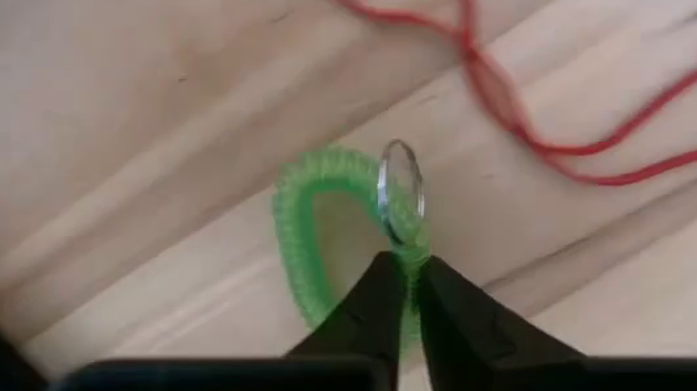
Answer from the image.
[request] How far off is the surface at <506, 9> from whoever took this picture?
[reply] Roughly 9.7 cm.
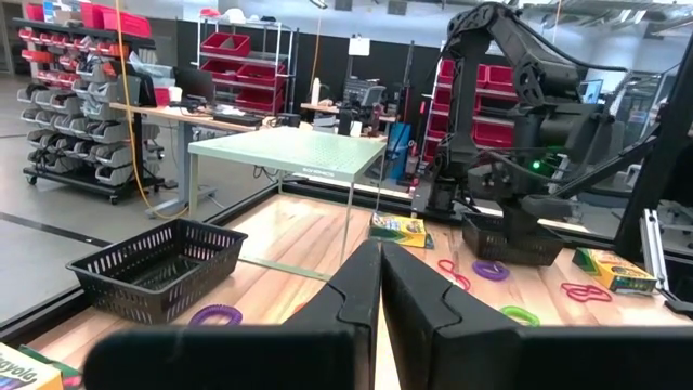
[request] How far off is the surface at <51, 330> from whoever took this picture?
[reply] Roughly 32.4 cm.
